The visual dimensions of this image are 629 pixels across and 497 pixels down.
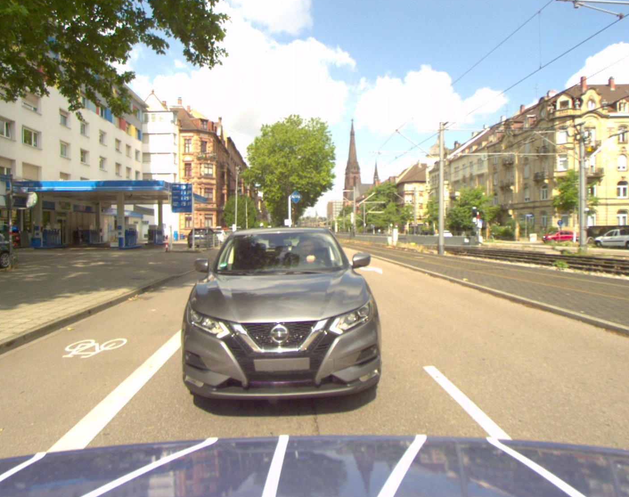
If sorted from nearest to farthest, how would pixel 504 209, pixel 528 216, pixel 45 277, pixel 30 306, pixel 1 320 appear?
pixel 1 320
pixel 30 306
pixel 45 277
pixel 528 216
pixel 504 209

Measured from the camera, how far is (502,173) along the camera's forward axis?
6931cm

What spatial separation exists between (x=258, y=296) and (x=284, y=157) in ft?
192

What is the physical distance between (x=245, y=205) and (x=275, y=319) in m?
54.6

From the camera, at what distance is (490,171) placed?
73.2 meters

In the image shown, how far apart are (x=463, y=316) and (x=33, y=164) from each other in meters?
33.9

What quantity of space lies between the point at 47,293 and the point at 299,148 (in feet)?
174

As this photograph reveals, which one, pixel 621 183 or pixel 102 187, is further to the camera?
pixel 621 183

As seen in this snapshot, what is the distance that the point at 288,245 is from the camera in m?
4.89

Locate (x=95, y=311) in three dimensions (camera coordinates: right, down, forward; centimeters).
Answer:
(-453, 129, 807)

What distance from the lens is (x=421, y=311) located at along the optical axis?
26.4 feet

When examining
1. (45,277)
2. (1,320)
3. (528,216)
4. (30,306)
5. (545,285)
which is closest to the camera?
(1,320)

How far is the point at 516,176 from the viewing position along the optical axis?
65239 millimetres

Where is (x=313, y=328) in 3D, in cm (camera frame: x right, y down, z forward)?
(-2, 63, 324)

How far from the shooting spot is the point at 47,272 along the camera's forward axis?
1429 centimetres

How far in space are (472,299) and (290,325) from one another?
686cm

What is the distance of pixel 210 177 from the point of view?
185ft

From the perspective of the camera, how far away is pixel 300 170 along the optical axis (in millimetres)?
61772

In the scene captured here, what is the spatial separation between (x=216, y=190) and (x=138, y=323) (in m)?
51.7

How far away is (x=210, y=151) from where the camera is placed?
56018mm

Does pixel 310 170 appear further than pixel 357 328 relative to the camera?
Yes

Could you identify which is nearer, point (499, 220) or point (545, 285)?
point (545, 285)

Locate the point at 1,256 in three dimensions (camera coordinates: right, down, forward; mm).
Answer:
(-11648, 296, 14187)
